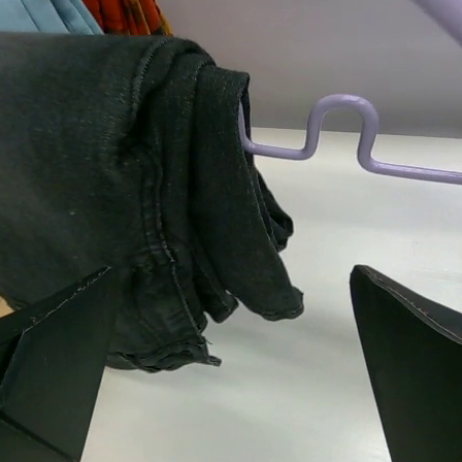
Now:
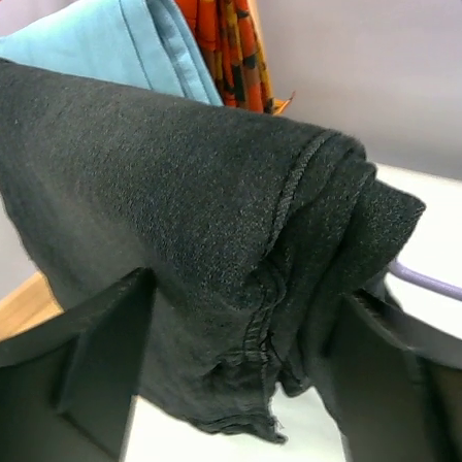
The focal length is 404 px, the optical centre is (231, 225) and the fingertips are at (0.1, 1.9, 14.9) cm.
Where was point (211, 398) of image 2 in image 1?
[138, 317]
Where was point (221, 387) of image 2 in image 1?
[142, 299]
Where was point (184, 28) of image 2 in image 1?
[83, 9]
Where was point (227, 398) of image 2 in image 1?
[151, 313]
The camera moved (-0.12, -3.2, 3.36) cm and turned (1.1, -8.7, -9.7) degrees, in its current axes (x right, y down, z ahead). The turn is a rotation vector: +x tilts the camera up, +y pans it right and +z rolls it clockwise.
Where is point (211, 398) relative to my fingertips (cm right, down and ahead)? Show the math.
Same point in image 1: (138, 317)
Lens distortion: small
Without the rotation = (138, 317) rotated by (-1.1, 8.7, 9.7) degrees = (186, 311)
Disparity in y = 311 − 398 = -87 px
Pixels from centre = 311 − 225 = 86 px
Depth = (focal length × move down − pixels from centre × move ahead) / disparity = (404 × (-3.2) − 86 × 3.36) / (-87) = (-1292.8 − 288.96) / (-87) = -1581.76 / (-87) = 18.2 cm
Right of the camera = (x − centre x) × depth / focal length = (211 − 231) × 18.2 / 404 = -0.9 cm
Down from the camera = (y − centre y) × depth / focal length = (398 − 225) × 18.2 / 404 = 7.8 cm
From the fingertips = (right, down, depth) − fingertips = (-0.9, 7.8, 18.2) − (0.1, 1.9, 14.9) = (-1.0, 5.9, 3.3) cm
Between the fingers? no
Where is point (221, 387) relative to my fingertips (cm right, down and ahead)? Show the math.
Same point in image 1: (142, 299)
Lens distortion: small
Without the rotation = (142, 299) rotated by (-1.1, 8.7, 9.7) degrees = (193, 295)
Disparity in y = 295 − 387 = -92 px
Pixels from centre = 295 − 225 = 70 px
Depth = (focal length × move down − pixels from centre × move ahead) / disparity = (404 × (-3.2) − 70 × 3.36) / (-92) = (-1292.8 − 235.2) / (-92) = -1528 / (-92) = 16.6 cm
Right of the camera = (x − centre x) × depth / focal length = (221 − 231) × 16.6 / 404 = -0.4 cm
Down from the camera = (y − centre y) × depth / focal length = (387 − 225) × 16.6 / 404 = 6.7 cm
From the fingertips = (right, down, depth) − fingertips = (-0.4, 6.7, 16.6) − (0.1, 1.9, 14.9) = (-0.5, 4.8, 1.7) cm
Between the fingers? no
